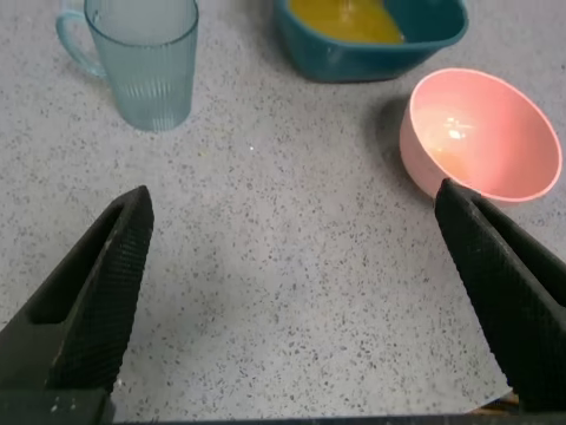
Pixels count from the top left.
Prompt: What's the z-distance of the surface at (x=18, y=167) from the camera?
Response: 0.321 m.

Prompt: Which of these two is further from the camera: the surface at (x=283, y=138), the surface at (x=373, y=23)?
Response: The surface at (x=373, y=23).

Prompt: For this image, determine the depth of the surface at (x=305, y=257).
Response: 0.338 m.

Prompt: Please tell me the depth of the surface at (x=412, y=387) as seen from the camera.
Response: 0.307 m.

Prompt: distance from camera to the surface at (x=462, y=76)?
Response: 0.378 m.

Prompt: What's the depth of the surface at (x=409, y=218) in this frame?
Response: 0.377 m.

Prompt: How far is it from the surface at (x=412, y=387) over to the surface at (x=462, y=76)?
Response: 0.291 m.

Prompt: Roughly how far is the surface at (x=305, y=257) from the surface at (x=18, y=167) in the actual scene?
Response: 0.265 m.

